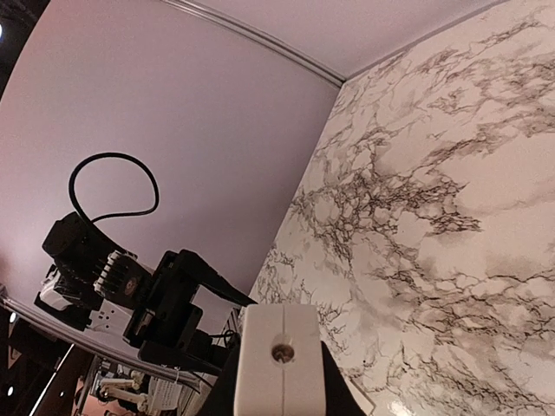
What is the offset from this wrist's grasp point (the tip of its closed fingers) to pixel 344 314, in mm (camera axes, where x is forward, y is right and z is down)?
(272, 94, 90)

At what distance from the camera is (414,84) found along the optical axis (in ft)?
1.370

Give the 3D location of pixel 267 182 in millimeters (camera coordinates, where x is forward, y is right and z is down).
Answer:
(790, -9, -62)

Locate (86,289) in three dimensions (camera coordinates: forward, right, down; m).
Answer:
(0.306, -0.224, 0.101)

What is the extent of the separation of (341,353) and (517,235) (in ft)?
0.805

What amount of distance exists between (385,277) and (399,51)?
0.451 meters

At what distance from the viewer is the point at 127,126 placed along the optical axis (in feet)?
2.307

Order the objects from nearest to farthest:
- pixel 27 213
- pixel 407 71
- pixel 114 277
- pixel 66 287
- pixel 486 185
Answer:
1. pixel 114 277
2. pixel 486 185
3. pixel 66 287
4. pixel 407 71
5. pixel 27 213

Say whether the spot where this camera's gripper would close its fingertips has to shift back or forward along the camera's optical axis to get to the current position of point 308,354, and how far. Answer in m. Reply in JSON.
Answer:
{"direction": "back", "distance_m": 0.027}

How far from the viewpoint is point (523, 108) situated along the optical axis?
0.687 ft

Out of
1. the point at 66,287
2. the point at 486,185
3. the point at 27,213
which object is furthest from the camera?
the point at 27,213

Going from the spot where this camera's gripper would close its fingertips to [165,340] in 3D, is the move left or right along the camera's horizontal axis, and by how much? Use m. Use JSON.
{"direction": "left", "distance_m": 0.106}

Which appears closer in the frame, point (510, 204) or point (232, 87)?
point (510, 204)

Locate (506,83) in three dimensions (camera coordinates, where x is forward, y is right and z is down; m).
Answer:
(0.238, 0.258, -0.134)

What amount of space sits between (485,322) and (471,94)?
26.3cm

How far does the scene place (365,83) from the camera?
2.010 feet

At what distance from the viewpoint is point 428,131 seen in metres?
0.350

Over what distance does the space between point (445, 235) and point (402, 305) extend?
8.5 cm

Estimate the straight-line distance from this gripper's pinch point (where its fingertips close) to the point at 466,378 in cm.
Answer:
19.2

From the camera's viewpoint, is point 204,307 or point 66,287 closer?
point 66,287

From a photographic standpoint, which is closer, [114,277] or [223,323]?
[114,277]

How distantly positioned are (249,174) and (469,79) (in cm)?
57.8

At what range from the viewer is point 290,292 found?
0.539m

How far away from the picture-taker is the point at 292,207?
2.389 ft

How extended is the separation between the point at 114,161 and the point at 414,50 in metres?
0.734

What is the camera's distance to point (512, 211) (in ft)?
0.651

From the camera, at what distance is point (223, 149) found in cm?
76.1
